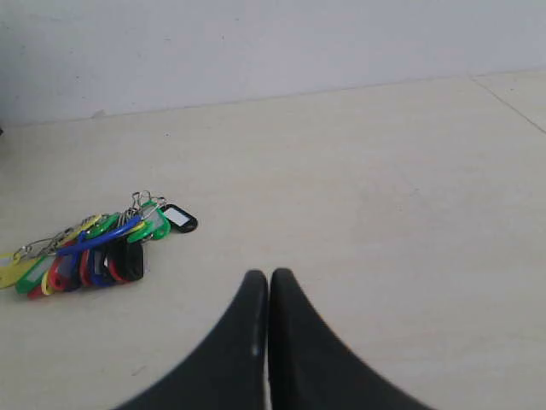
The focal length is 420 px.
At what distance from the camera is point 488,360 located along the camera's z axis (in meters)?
0.279

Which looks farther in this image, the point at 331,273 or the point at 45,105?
the point at 45,105

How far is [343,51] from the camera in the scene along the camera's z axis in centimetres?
63.7

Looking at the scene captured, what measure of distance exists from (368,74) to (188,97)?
11.22 inches

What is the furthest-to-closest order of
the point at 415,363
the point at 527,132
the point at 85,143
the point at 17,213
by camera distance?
the point at 85,143, the point at 527,132, the point at 17,213, the point at 415,363

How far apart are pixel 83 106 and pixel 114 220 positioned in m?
0.329

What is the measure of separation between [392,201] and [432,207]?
0.038m

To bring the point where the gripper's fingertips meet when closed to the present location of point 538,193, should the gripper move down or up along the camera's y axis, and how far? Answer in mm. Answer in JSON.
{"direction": "up", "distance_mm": 26}

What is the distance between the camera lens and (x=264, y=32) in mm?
612

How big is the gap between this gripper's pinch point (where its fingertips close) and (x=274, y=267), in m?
0.250

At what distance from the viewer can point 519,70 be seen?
67.2 centimetres

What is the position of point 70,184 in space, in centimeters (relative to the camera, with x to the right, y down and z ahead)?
(-24.3, -0.3, 51.1)

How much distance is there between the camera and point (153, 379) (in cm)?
29.3

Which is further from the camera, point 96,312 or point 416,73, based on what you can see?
point 416,73

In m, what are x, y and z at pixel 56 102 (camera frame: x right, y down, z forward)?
(-0.331, -0.132, 0.654)

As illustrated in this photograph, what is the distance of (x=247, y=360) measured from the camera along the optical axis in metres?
0.073

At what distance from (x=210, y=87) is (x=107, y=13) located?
0.170 m

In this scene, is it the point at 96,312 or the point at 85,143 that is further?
the point at 85,143

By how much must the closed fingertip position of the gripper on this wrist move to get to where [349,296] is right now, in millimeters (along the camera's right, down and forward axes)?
(62, 54, 212)

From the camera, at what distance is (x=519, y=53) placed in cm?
65.8

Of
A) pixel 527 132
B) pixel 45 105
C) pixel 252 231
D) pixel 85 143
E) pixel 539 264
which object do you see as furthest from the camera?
pixel 45 105

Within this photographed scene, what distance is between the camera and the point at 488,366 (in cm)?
27.5

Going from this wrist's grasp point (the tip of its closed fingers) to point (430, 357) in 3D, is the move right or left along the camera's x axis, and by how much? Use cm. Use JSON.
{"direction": "right", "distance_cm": 10.7}

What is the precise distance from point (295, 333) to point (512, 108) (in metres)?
0.595

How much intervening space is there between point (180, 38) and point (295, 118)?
0.202 metres

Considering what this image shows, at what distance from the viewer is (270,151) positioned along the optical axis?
0.535 metres

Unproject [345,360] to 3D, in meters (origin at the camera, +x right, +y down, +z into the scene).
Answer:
(0.013, 0.030, 0.074)
